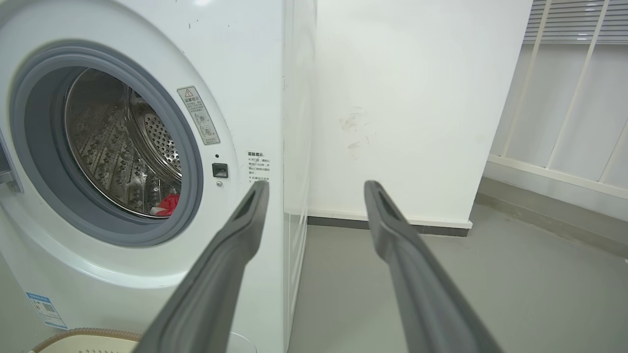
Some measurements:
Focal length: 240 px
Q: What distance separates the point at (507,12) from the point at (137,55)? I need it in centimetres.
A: 101.2 centimetres
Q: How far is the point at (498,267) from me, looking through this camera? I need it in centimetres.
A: 86.2 centimetres
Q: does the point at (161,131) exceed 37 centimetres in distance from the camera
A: yes
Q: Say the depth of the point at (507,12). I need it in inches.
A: 28.9 inches
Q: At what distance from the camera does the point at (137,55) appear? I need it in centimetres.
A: 31.4 centimetres
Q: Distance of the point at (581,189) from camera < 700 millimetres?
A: no
